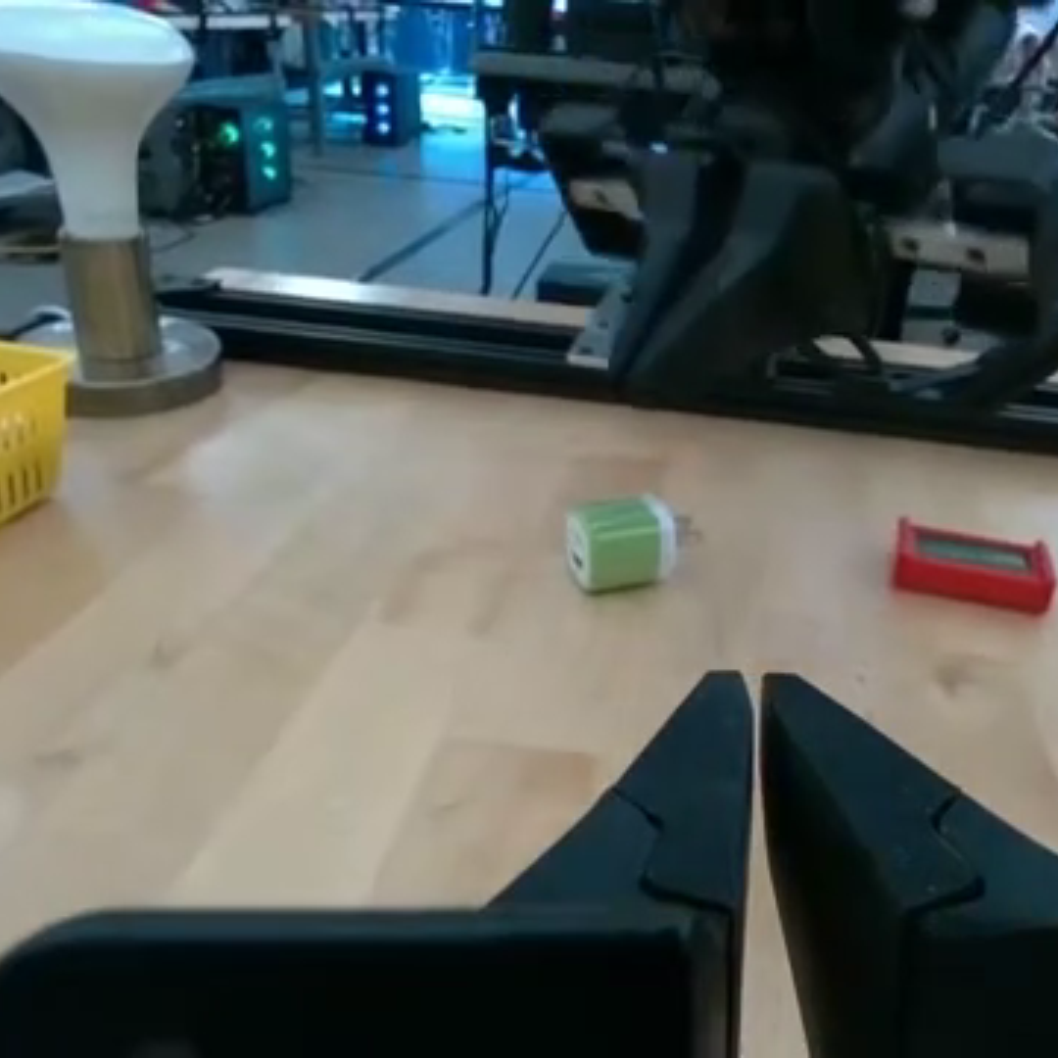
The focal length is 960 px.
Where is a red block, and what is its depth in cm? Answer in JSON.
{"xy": [977, 568], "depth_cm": 37.4}
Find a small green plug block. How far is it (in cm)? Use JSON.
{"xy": [618, 545], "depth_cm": 35.4}
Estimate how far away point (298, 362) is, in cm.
54.7
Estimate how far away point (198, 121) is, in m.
3.95
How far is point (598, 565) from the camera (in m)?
0.35
